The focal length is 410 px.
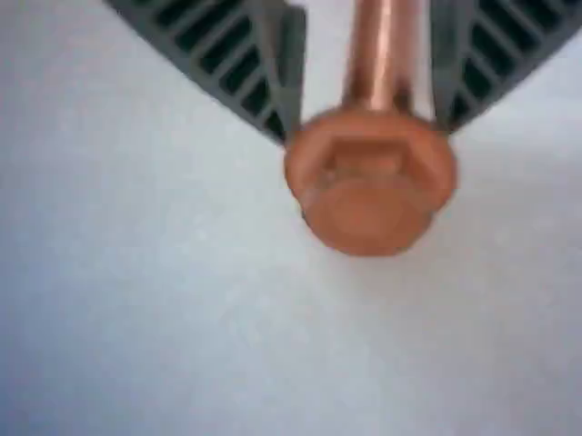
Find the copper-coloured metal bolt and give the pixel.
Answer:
[367,182]

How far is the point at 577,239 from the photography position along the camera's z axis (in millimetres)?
132

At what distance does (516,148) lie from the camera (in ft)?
0.368

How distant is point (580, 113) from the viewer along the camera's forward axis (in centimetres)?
10.6

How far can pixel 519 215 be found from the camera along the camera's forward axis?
0.415ft
